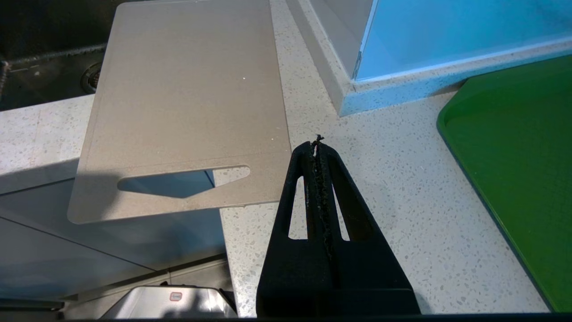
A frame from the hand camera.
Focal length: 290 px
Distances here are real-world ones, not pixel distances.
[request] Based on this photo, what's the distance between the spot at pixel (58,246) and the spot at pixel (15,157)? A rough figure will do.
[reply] That's roughly 0.35 m.
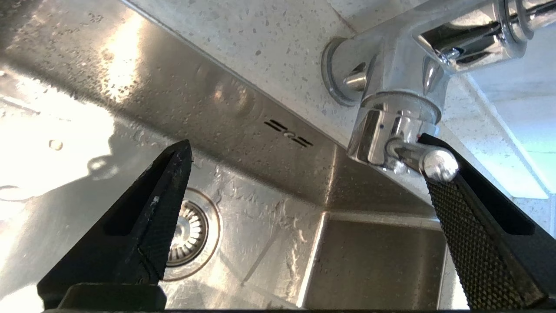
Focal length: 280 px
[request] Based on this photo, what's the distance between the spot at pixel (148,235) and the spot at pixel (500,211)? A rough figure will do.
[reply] That's roughly 0.10 m.
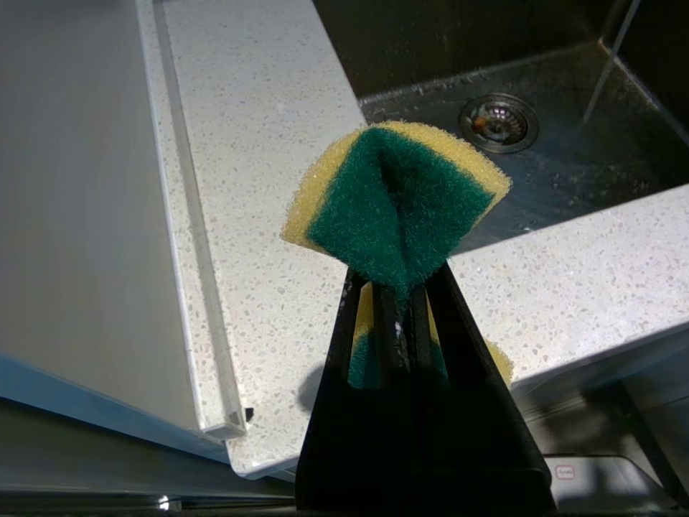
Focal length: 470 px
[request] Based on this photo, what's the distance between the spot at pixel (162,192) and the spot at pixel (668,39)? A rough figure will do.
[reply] That's roughly 0.71 m.
